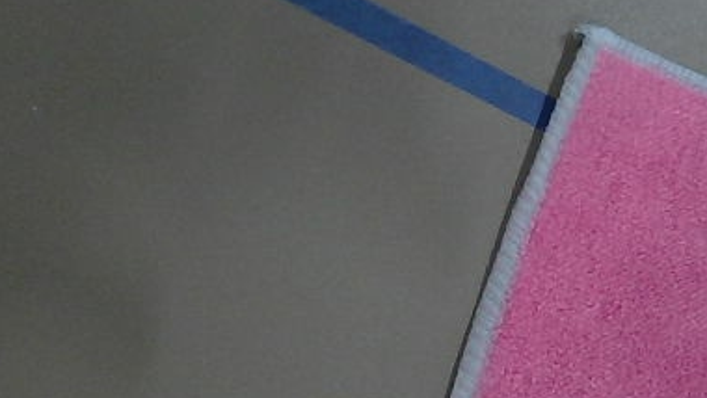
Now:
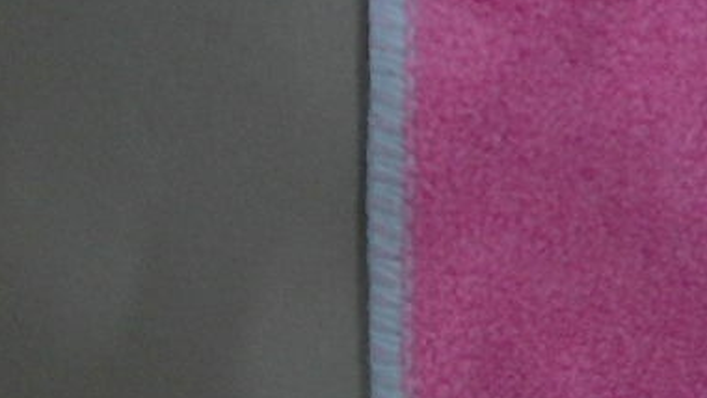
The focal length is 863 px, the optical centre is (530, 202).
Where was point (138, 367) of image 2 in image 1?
out of view
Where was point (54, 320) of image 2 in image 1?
out of view
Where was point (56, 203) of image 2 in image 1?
out of view
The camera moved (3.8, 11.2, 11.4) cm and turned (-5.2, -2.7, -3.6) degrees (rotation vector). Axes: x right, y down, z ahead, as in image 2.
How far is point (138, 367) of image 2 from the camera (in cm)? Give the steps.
Same point in image 1: out of view, so can't triangulate
Estimated depth: about 13.4 cm
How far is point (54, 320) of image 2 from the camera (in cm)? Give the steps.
Same point in image 1: out of view, so can't triangulate
Estimated depth: about 12.9 cm
